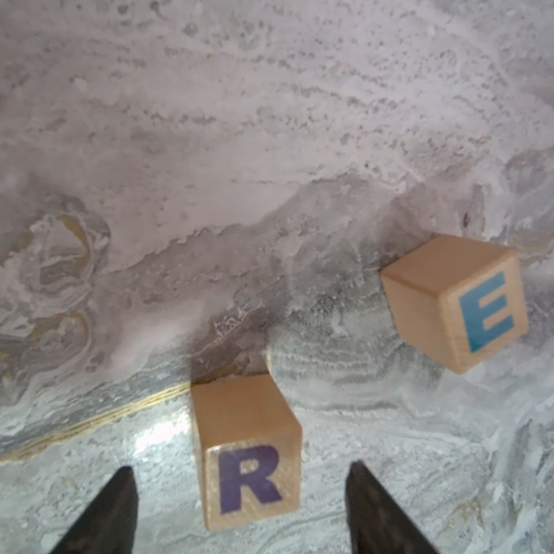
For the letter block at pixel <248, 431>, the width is 3.1 cm.
